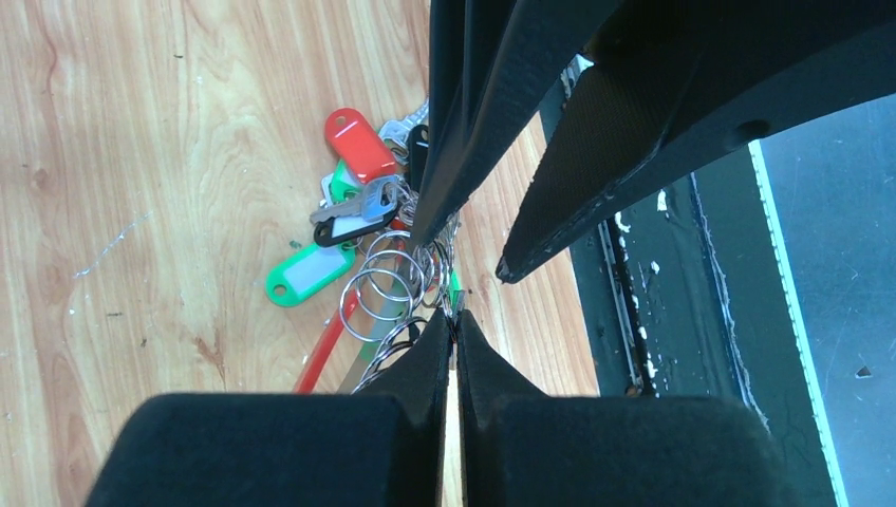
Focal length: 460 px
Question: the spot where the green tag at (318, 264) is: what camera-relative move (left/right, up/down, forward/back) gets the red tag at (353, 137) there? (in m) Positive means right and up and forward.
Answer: -0.016, -0.067, -0.009

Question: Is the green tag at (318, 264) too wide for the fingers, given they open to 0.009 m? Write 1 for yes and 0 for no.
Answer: 1

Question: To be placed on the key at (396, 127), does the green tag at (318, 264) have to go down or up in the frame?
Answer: up

